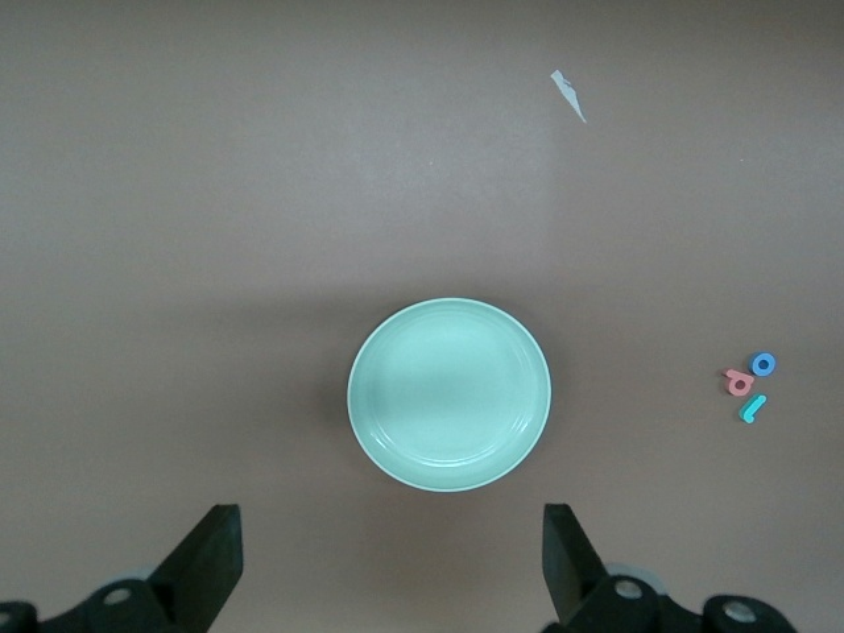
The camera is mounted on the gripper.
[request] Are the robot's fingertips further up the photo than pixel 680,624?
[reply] Yes
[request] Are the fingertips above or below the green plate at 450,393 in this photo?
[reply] Below
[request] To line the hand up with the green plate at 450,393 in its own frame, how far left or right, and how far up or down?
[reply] Right 3.4 cm, down 4.1 cm
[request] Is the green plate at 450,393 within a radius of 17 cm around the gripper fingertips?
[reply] No
